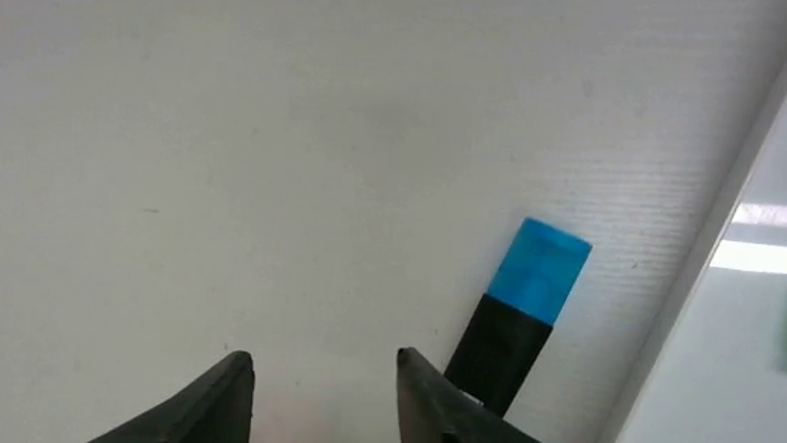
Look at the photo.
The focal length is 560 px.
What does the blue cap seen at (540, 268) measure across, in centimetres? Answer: 2.4 cm
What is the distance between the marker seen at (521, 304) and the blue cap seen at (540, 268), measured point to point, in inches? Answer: 0.6 in
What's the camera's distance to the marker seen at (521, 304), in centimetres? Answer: 19.6 cm
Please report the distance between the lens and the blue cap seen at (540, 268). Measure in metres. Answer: 0.195 m
